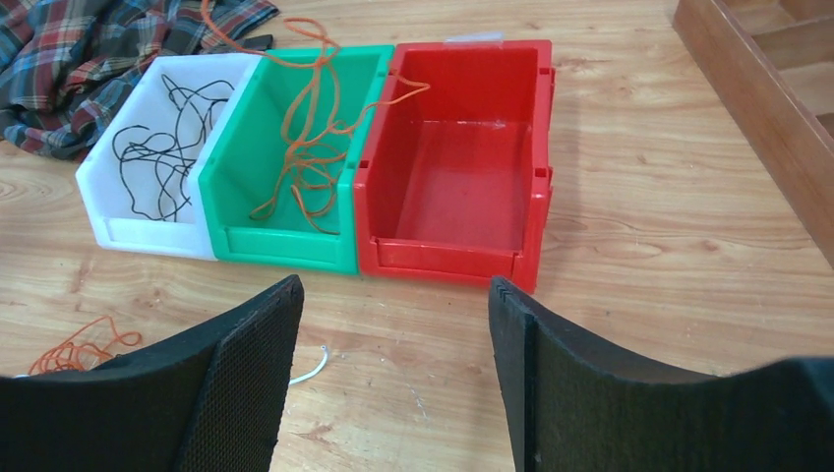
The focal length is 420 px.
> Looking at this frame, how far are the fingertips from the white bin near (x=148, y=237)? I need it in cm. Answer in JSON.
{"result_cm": 28.7}
